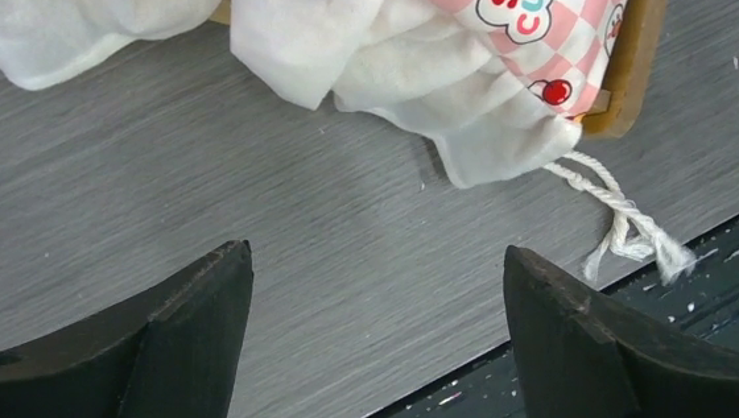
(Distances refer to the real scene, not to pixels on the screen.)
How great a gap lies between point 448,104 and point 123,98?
19.2 centimetres

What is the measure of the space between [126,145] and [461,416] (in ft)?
0.879

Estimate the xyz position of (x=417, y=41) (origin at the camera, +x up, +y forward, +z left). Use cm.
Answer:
(7.0, 23.7, -2.0)

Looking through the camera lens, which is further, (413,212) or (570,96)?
(413,212)

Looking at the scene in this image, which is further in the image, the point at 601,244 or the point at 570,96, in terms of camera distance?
the point at 601,244

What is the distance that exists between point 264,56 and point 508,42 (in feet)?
0.314

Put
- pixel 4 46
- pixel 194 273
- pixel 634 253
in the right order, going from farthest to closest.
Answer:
1. pixel 634 253
2. pixel 4 46
3. pixel 194 273

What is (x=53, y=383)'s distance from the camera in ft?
0.203

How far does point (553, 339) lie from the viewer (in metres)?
0.102

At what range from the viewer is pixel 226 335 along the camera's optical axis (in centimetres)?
12.5

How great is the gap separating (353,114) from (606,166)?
0.171 metres

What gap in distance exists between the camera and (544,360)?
0.109 metres

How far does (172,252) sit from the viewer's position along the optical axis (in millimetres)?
343

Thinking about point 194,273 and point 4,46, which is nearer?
point 194,273

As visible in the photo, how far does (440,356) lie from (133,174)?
219 millimetres

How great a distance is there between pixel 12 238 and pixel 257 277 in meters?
0.141

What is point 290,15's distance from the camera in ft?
0.695

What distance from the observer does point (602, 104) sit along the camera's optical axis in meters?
0.263

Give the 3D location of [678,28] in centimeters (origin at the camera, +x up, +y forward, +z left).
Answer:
(12.1, 36.9, -20.7)

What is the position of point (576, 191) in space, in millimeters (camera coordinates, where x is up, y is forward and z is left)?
(11, 371, -136)

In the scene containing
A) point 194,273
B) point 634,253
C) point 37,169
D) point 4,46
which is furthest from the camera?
point 634,253

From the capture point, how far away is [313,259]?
35.4cm

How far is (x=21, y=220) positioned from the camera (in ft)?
1.085
